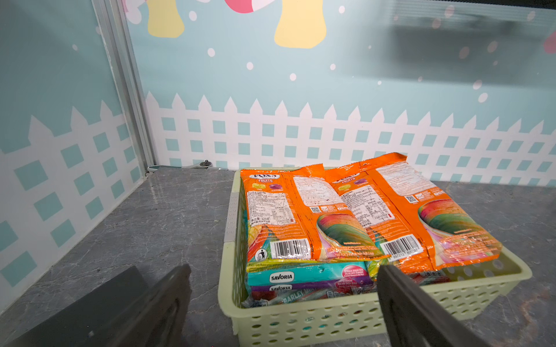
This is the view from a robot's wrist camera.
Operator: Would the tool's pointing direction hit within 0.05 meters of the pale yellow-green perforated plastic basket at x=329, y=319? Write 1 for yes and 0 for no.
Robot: 0
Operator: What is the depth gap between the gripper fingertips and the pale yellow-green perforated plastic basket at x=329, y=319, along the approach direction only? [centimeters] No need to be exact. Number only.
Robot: 3
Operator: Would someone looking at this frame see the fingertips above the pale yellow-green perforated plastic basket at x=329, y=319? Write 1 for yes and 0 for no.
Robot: 1
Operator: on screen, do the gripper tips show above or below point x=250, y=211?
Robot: below
